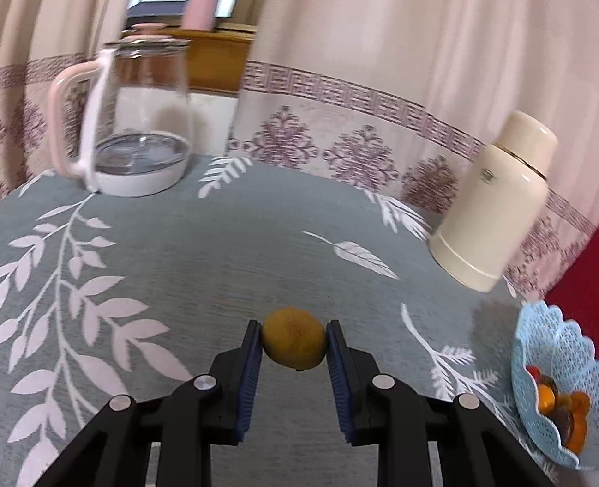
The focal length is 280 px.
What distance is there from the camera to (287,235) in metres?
0.304

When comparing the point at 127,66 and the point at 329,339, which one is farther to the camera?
the point at 127,66

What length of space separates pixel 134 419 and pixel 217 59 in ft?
1.768

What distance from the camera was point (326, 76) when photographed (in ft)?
1.410

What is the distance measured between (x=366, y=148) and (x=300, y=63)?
19.7cm

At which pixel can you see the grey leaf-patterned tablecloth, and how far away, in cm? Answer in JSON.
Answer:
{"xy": [184, 256], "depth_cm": 23.4}

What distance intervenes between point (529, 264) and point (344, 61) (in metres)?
0.727

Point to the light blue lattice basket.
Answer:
[565, 353]

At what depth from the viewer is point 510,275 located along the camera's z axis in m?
0.670

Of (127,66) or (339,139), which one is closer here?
(127,66)

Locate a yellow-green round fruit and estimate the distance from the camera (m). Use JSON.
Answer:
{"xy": [294, 343], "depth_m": 0.109}

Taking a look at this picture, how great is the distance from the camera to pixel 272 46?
360mm

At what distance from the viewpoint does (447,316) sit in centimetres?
26.5

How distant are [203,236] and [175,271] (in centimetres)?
5.7

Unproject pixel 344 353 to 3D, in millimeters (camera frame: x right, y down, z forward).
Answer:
(16, 39, 95)

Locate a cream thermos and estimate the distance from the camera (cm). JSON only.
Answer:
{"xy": [495, 200], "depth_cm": 29.1}

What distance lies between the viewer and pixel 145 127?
0.280 m

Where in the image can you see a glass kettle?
(135, 118)

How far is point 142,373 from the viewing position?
0.140 m

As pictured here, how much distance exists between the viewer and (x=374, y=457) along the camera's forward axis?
13.4cm

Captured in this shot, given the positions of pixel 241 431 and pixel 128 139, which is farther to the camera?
pixel 128 139

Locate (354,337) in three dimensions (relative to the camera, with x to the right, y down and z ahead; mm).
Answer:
(44, 74, 213)
